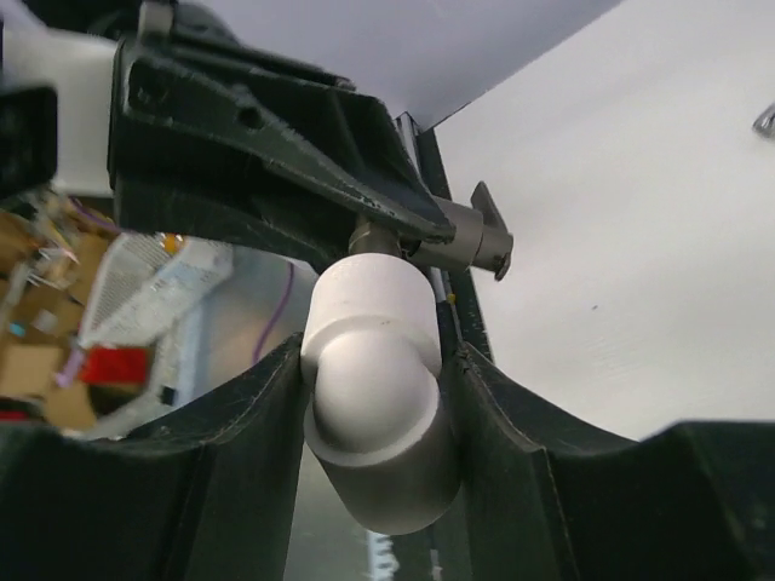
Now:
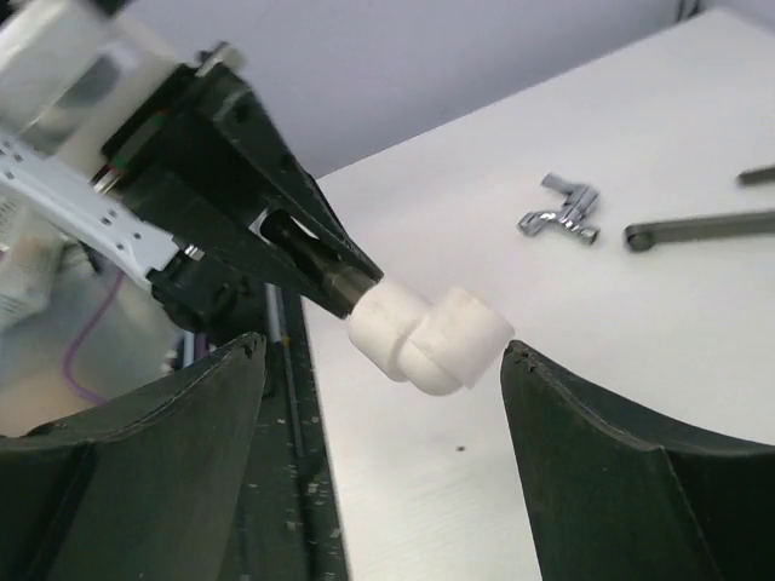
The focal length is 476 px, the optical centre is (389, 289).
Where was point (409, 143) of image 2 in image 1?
[579, 37]
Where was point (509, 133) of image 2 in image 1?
out of view
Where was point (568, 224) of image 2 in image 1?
out of view
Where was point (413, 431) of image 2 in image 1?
[612, 409]
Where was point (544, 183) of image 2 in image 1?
out of view
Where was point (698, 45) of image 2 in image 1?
out of view
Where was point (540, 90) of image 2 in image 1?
out of view
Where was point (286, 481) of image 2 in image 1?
hidden
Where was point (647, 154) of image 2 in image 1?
out of view
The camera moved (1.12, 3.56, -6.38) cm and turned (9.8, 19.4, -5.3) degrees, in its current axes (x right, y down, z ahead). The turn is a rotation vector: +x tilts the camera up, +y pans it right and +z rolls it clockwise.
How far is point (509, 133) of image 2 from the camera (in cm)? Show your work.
Same point in image 1: out of view, so can't triangulate
Estimated depth ≈ 65.4 cm
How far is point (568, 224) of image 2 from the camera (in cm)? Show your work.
Same point in image 1: out of view, so can't triangulate
Estimated depth ≈ 51.1 cm
